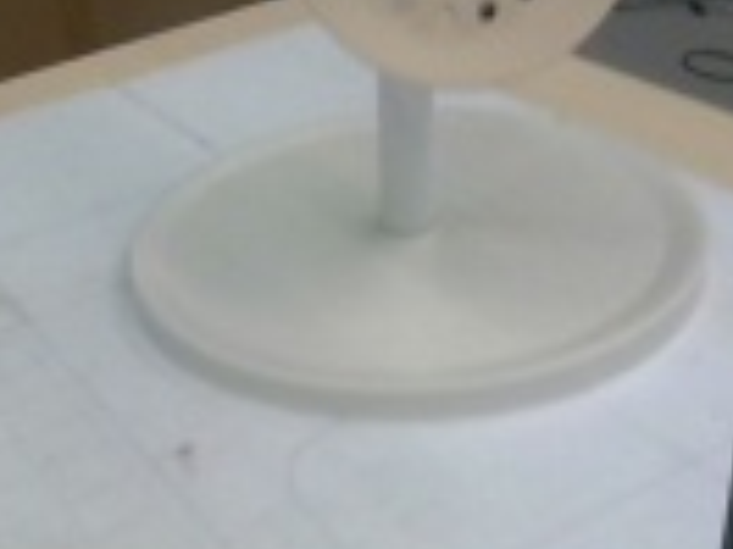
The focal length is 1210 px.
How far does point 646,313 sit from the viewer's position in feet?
1.31

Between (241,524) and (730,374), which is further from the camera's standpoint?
(730,374)

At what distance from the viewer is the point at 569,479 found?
35.1cm

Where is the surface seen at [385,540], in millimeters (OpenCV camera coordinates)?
(5, 73, 330)

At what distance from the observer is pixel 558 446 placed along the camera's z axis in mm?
363

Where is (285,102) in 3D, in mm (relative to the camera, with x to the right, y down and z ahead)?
(-41, -82, 600)

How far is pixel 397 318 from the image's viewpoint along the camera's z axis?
1.347 ft

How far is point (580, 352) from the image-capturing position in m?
0.39

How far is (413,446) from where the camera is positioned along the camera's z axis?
1.199 ft

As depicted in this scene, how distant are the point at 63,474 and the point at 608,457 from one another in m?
0.16

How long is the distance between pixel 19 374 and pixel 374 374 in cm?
12.6

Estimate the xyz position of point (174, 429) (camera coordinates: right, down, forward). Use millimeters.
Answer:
(-61, 49, 378)

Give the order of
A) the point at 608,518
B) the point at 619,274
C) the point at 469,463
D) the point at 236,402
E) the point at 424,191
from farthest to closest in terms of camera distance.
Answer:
the point at 424,191 > the point at 619,274 > the point at 236,402 > the point at 469,463 > the point at 608,518

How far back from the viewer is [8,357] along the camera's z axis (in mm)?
418

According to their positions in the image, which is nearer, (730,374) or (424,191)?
(730,374)

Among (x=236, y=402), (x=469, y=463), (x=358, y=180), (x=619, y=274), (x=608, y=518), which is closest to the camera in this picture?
(x=608, y=518)

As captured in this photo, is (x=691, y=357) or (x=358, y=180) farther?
(x=358, y=180)

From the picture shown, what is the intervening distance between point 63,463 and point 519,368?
0.472 feet

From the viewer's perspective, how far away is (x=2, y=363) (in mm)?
416

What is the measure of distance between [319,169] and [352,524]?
0.21 meters

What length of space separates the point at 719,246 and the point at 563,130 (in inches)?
3.69

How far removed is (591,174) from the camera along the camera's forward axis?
1.600 feet

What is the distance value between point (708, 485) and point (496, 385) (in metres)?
0.07
